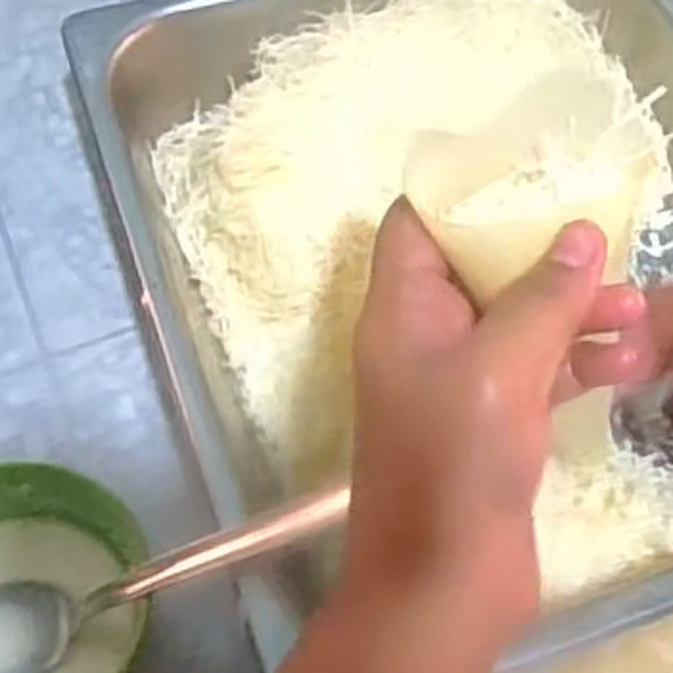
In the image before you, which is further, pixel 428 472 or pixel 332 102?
pixel 332 102

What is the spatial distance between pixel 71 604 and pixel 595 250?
0.685 feet

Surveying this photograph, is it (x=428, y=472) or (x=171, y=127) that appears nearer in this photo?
(x=428, y=472)

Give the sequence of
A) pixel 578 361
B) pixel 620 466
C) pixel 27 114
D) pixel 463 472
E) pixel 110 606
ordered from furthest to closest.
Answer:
pixel 27 114
pixel 620 466
pixel 110 606
pixel 578 361
pixel 463 472

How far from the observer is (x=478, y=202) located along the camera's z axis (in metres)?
0.311

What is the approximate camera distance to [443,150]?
31.3 centimetres

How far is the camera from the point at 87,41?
460mm

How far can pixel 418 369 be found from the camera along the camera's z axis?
274 millimetres

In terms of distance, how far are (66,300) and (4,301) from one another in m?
0.025

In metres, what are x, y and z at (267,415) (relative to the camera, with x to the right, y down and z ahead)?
(-0.026, 0.030, 0.424)

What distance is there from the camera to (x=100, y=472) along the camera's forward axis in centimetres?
43.6

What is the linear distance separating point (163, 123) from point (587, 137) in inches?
9.34

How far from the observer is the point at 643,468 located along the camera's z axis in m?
0.411

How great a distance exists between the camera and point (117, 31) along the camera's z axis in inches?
18.25

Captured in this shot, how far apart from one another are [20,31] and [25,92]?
4.6 cm

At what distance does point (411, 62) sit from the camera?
46.5cm

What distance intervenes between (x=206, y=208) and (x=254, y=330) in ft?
0.174

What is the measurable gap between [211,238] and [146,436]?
82 millimetres

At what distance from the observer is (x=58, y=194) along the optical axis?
0.506 m

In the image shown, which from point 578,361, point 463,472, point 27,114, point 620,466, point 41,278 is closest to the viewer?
point 463,472

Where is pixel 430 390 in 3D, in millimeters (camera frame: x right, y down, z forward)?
(23, 13, 269)

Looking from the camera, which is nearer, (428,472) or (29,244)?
(428,472)

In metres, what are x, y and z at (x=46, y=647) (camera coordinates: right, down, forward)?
(-0.094, 0.101, 0.365)
